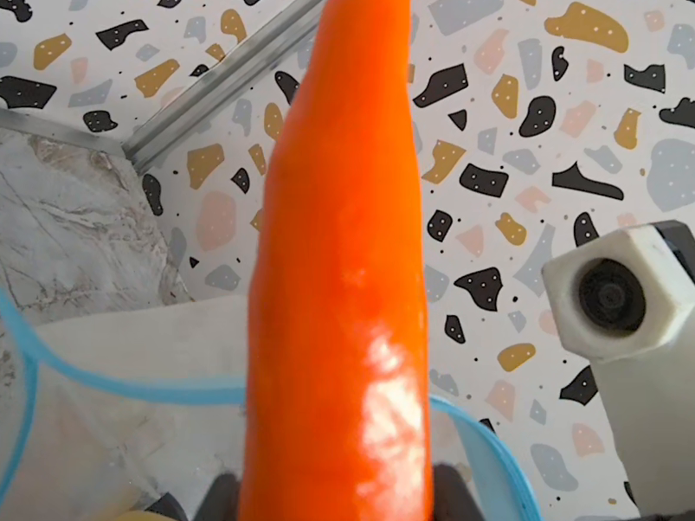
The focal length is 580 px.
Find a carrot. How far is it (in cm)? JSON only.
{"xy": [341, 241], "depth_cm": 7.5}
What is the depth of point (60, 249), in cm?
44.4
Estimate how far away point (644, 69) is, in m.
0.546
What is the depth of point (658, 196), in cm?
53.2
